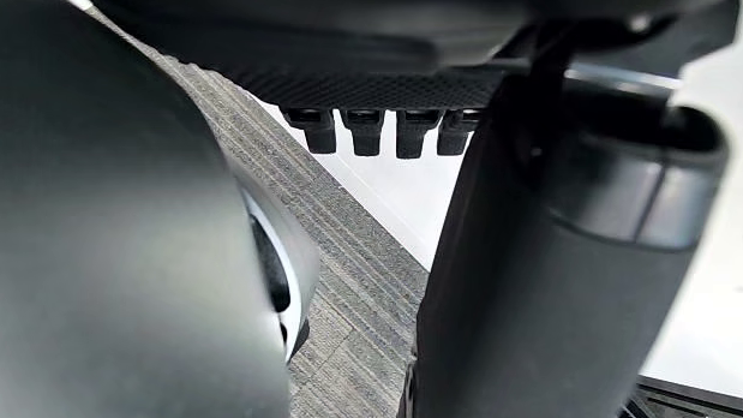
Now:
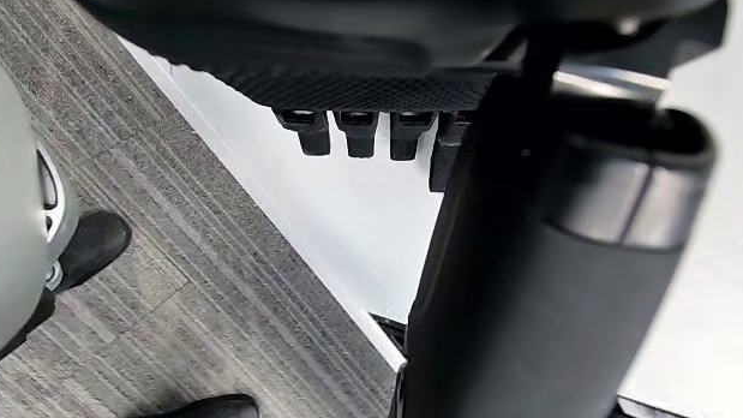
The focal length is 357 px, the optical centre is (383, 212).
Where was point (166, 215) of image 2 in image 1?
[327, 267]
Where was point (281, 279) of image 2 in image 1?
hidden
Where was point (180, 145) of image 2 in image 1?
[331, 201]
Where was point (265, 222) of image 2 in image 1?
[412, 263]
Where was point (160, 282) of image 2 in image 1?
[329, 332]
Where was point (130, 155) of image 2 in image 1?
[293, 217]
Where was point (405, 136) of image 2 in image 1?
moved
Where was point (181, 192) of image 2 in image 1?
[337, 244]
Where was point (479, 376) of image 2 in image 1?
on the gripper
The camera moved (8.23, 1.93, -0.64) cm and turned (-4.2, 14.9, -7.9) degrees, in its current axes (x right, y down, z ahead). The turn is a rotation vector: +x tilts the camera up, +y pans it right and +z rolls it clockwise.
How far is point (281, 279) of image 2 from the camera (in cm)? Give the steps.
In image 1: hidden, so can't triangulate
Depth ≈ 60.0 cm
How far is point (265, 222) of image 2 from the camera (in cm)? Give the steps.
In image 1: (412, 263)
Lens distortion: small
With the camera's turn undone = (412, 263) rotated by (4.2, -14.9, 7.9) degrees = (313, 234)
Disparity in x = 313 − 265 = 48 px
Pixels from centre = 313 − 383 = -70 px
Depth = (focal length × move right − pixels from centre × move ahead) / disparity = (357 × 8.23 − (-70) × (-0.64)) / 48 = (2938.11 − 44.8) / 48 = 2893.31 / 48 = 60.3 cm
